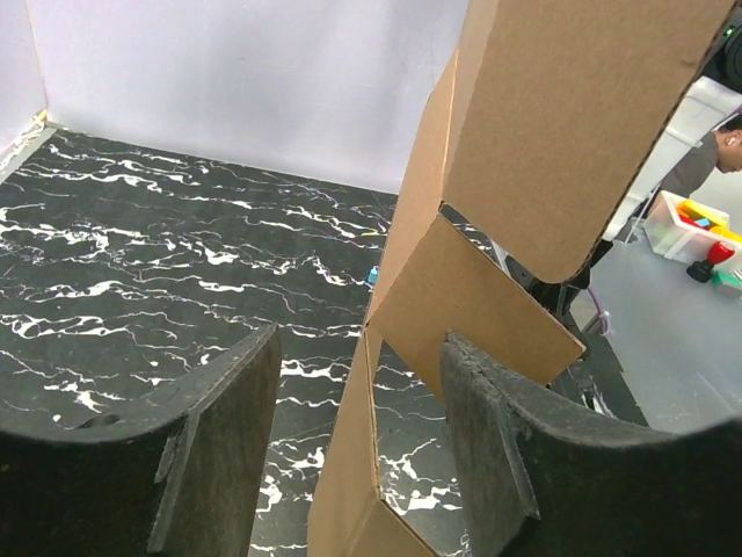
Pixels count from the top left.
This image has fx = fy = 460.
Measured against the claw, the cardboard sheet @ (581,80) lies right.
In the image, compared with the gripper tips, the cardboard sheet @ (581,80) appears higher.
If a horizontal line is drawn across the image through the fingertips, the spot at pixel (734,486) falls below it.
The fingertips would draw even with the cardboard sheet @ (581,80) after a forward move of 2.0 cm.
